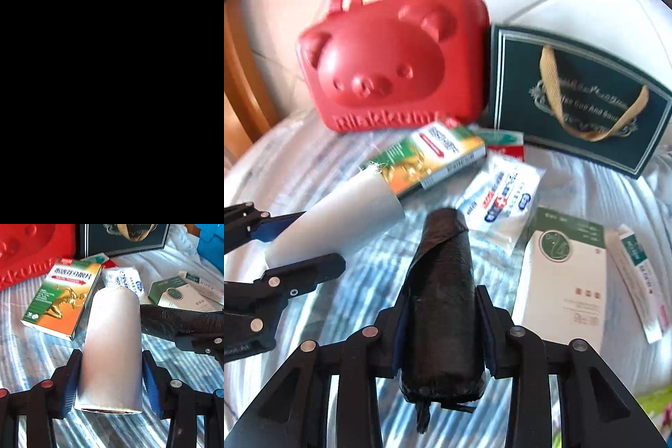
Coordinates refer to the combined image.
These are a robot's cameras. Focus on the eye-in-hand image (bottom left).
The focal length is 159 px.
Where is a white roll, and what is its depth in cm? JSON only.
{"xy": [112, 350], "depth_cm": 10.3}
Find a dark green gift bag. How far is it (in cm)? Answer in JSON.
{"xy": [125, 224], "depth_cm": 29.1}
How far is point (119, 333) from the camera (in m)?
0.111
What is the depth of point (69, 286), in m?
0.244
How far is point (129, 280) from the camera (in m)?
0.289
